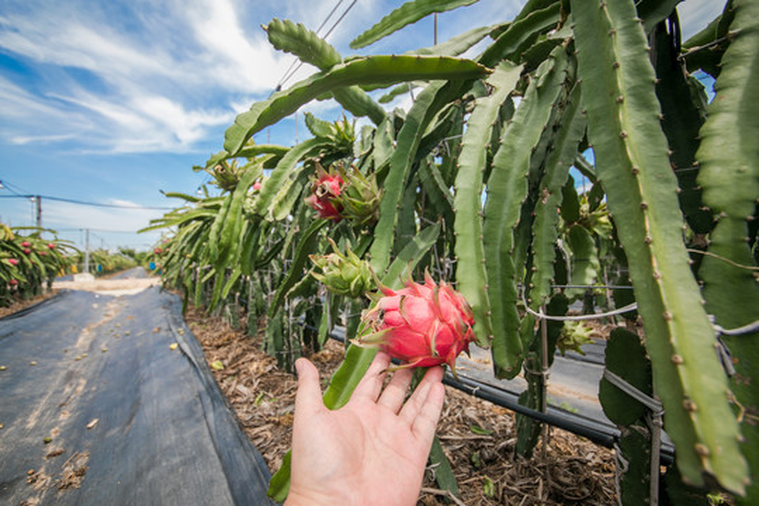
How much farther the ripe dragon fruit at column 420, row 323 is than the point at column 627, row 153 from the camera: 2.8 inches.
In camera coordinates, the point at column 724, row 273 has a depth of 11.8 inches.
The estimated depth of the point at column 616, row 100 from the camera is 13.6 inches.
The distance between the lens and the point at column 756, row 16 is 12.7 inches.
The distance from the point at column 756, row 16 to the ripe dragon fruit at column 420, row 323 is 15.4 inches.
Taking depth into account, the point at column 616, row 100 and the point at column 627, row 153 are 2.1 inches apart.
